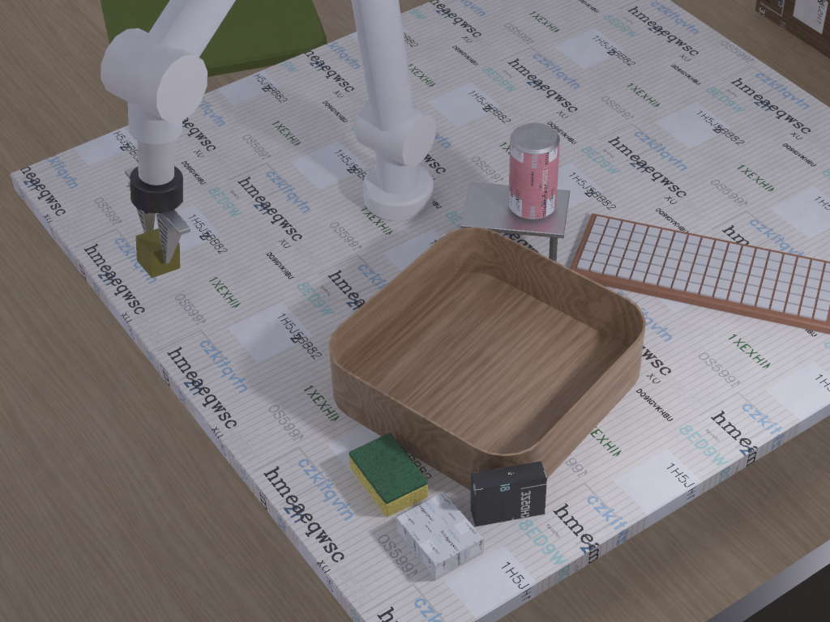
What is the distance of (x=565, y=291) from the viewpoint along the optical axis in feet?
6.577

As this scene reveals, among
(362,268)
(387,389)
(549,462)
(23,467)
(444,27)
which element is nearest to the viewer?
(549,462)

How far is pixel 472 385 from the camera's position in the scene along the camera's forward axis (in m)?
1.944

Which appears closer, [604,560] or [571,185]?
[571,185]

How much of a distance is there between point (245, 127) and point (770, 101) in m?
0.820

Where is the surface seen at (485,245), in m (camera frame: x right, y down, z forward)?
(0.097, -0.089, 2.053)

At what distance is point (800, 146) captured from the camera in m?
2.276

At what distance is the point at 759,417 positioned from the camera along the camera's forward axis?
1.898 metres

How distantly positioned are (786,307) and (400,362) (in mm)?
521

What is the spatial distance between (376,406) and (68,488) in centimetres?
122.3

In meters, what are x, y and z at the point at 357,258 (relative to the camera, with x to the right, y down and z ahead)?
(-0.080, -0.074, 2.124)

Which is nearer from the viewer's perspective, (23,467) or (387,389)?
(387,389)

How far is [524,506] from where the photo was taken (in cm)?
177.9

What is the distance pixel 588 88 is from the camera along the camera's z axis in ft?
7.845

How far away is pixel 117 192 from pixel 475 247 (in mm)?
562

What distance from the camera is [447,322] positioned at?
2026mm

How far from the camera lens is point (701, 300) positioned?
203.0 cm
